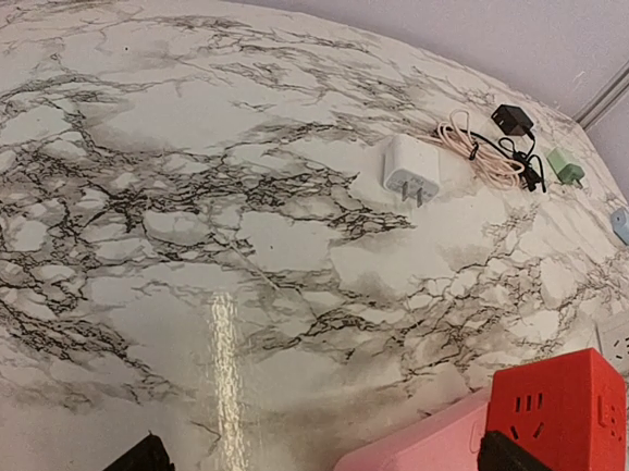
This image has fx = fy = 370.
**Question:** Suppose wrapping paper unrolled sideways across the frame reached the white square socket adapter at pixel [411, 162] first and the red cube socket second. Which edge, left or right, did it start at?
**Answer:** left

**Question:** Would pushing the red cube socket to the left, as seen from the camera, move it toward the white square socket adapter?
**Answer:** yes

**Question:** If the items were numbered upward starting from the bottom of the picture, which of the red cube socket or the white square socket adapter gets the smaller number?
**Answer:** the red cube socket

